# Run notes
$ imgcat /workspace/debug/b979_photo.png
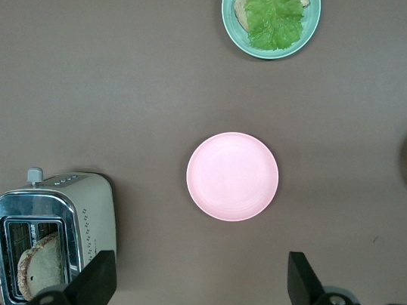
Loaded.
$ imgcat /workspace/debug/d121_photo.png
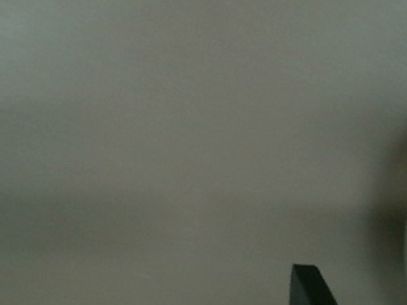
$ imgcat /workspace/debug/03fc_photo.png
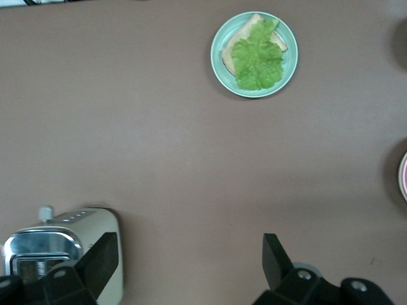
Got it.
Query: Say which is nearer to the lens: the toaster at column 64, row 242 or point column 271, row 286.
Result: point column 271, row 286
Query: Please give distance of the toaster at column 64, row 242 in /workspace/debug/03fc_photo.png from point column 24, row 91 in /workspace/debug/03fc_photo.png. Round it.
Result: 42 cm
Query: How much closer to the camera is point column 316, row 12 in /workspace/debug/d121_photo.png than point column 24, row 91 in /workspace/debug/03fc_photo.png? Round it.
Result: 30 cm
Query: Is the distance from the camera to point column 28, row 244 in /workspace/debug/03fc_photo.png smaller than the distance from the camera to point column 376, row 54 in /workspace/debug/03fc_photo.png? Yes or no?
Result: yes
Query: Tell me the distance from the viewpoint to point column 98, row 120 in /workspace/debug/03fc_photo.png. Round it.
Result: 61 cm
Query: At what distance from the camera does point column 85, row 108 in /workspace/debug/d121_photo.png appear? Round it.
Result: 33 cm
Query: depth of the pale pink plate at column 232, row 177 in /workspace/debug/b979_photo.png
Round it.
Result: 65 cm
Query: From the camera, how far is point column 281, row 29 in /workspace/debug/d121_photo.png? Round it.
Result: 32 cm
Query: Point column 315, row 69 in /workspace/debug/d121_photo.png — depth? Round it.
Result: 32 cm
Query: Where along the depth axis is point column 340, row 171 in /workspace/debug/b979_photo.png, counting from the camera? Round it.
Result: 63 cm
